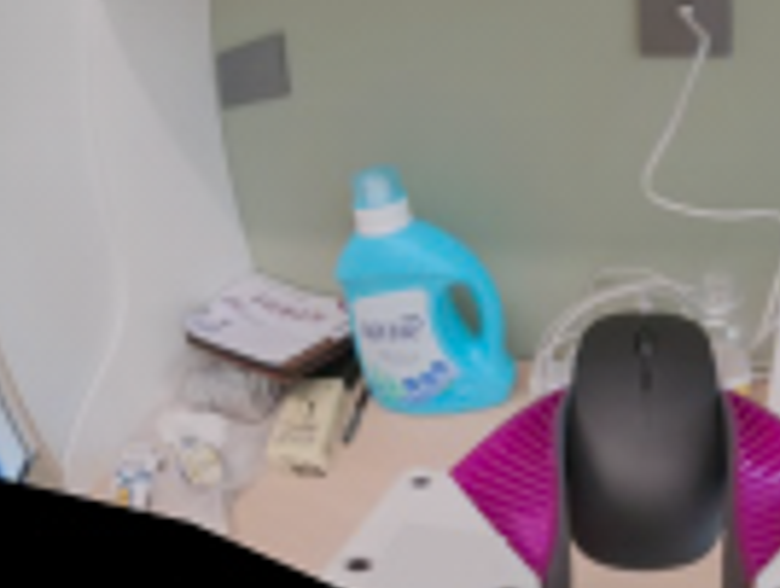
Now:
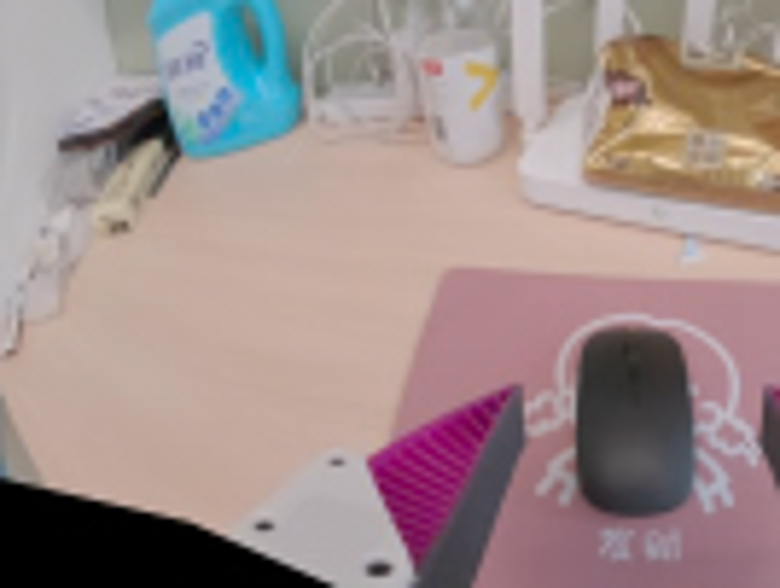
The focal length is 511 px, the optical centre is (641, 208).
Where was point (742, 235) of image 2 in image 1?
out of view
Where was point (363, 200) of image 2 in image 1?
hidden
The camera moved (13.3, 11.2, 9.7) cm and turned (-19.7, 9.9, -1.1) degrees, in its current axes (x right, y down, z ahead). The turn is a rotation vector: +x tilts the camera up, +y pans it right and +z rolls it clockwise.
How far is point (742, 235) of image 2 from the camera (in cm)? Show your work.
Same point in image 1: out of view, so can't triangulate
Depth by eye ≈ 35.5 cm
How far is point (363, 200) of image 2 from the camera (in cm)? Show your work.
Same point in image 1: hidden, so can't triangulate
Depth by eye ≈ 37.9 cm
